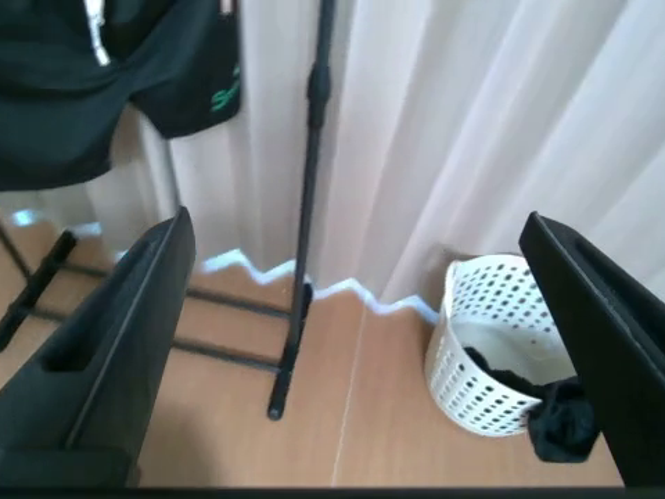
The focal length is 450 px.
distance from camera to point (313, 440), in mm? 1124 mm or so.
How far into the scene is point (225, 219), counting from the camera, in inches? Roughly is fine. 49 in, roughly.
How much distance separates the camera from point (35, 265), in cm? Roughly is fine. I'd estimate 133 cm.
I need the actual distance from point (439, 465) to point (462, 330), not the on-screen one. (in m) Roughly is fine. Approximately 0.39 m.
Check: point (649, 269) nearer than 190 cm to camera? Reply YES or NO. YES
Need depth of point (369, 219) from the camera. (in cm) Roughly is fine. 119 cm, roughly.
